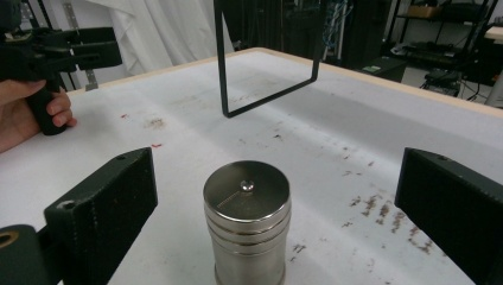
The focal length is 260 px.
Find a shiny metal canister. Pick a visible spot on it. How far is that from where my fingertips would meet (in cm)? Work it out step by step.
Where the fingertips would meet: pixel (271, 156), depth ~ 11.2 cm
Shiny metal canister: pixel (247, 189), depth ~ 11.8 cm
Ahead = object depth - fingertip depth = 11.8 - 11.2 = 0.6 cm
Right of the fingertips ~ -1.1 cm
Down from the fingertips ~ 1.5 cm
Straight-line distance = sqrt(ahead**2 + right**2 + down**2) = sqrt(0.6**2 + (-1.1)**2 + 1.5**2) = 2.0 cm
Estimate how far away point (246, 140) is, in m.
0.29
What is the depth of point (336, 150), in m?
0.28
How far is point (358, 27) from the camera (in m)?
2.17
